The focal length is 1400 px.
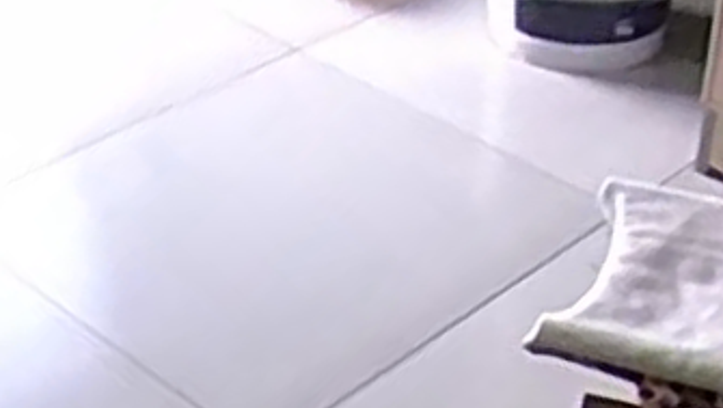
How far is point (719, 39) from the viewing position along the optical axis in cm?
216.3

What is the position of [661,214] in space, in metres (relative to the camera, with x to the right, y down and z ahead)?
(0.278, 0.010, 1.283)

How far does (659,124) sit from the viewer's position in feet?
6.463

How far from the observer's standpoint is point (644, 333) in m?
1.123

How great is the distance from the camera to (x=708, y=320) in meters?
1.158

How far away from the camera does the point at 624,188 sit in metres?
1.321

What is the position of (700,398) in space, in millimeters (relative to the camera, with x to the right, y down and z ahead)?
(278, 159, 1123)

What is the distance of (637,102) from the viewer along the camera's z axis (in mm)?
2029

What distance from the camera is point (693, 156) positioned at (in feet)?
6.339

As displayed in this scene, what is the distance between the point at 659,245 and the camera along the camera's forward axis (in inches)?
49.57

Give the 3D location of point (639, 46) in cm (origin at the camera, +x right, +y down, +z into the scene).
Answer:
(43.1, -24.4, 215.5)

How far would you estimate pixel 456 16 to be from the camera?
7.838 feet
